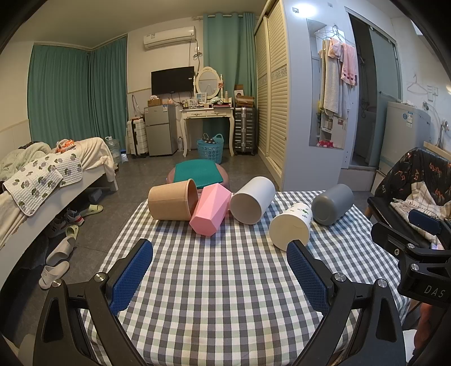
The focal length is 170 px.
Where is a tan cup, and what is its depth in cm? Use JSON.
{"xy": [172, 200], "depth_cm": 31.6}
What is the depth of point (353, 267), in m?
0.212
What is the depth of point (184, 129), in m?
2.325
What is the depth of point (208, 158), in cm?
204.3
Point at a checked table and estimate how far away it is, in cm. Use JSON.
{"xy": [220, 281], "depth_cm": 22.7}
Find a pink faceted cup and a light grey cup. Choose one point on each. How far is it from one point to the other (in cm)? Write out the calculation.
Pink faceted cup: pixel (210, 213), depth ≈ 30.0 cm
Light grey cup: pixel (252, 199), depth ≈ 31.3 cm
Difference across the image ≈ 8.0 cm
Depth difference = 31.3 - 30.0 = 1.3 cm
Straight-line distance = sqrt(difference across the image^2 + depth difference^2) = sqrt(8.0^2 + 1.3^2) = 8.1 cm
